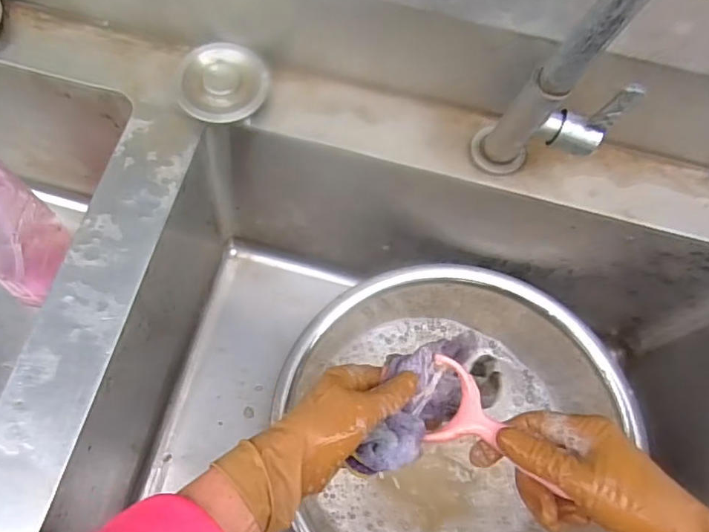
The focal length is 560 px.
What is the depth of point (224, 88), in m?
0.493
